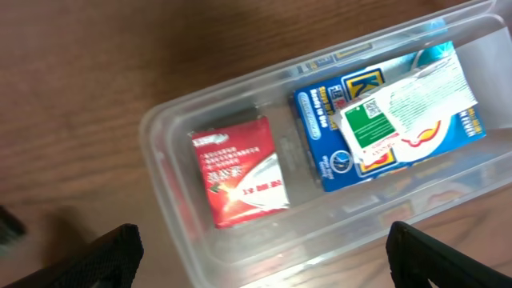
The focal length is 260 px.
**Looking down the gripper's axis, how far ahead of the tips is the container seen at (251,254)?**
11.8 cm.

